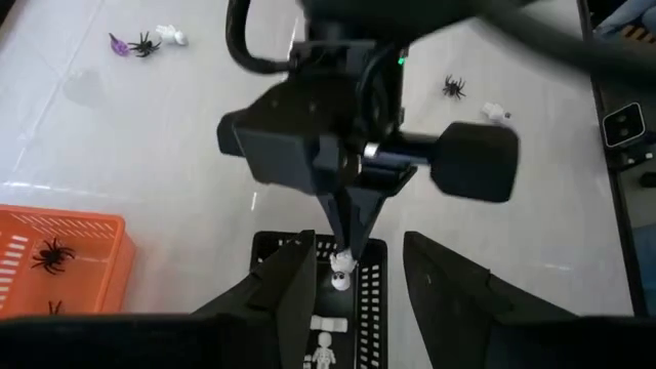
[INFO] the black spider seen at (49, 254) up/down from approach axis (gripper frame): down: 3.9 inches
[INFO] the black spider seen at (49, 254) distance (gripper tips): 12.5 inches
